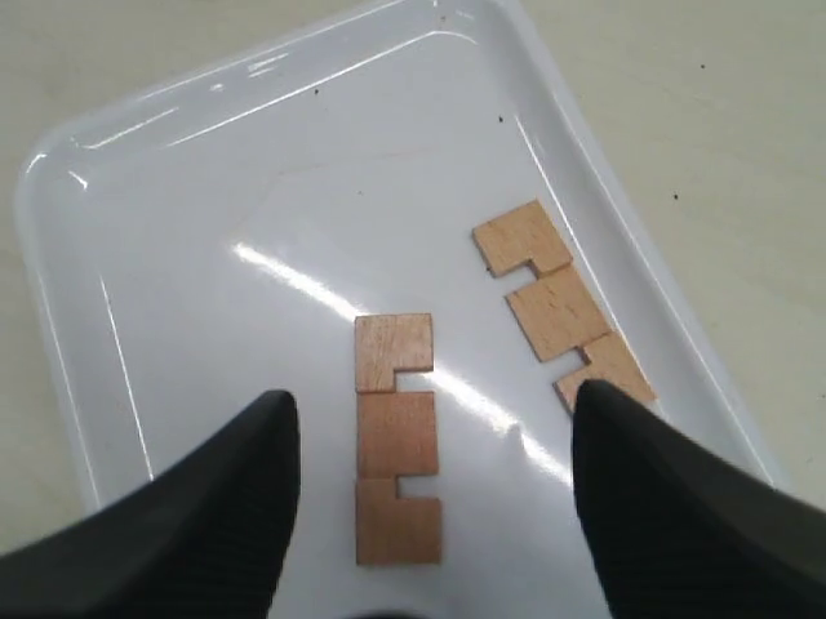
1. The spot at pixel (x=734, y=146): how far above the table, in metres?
It's 0.000 m up.
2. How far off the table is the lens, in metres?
The camera is at 0.210 m.
